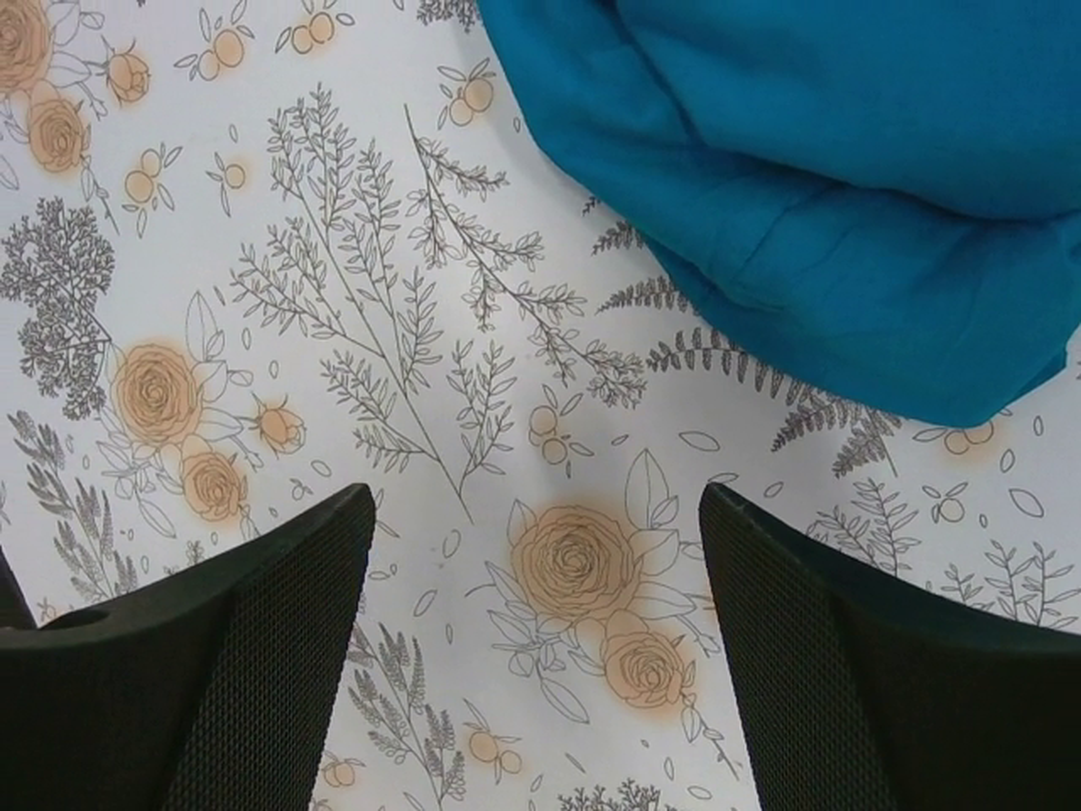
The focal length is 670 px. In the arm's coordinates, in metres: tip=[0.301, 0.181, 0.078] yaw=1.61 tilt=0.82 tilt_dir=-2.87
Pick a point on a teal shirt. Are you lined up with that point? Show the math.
Teal shirt: pixel (850, 173)
Where the gripper would land, going straight down: (586, 456)
Gap right in the image ≈ 0.067 m
Gap up in the image ≈ 0.071 m
Image right, in the arm's axes = (cos(yaw), sin(yaw)) = (cos(1.61), sin(1.61)) = (-0.039, 0.999)
Image up, in the arm's axes = (-sin(yaw), cos(yaw)) = (-0.999, -0.039)
Move = gap right * image right + gap up * image up = 0.067 * (-0.039, 0.999) + 0.071 * (-0.999, -0.039) = (-0.074, 0.064) m
Goal = tip + move = (0.301, 0.181) + (-0.074, 0.064) = (0.227, 0.245) m
Distance to move = sqrt((-0.074)^2 + 0.064^2) = 0.098 m
Lined up (within 0.02 m)? 0.098 >= 0.02, so no
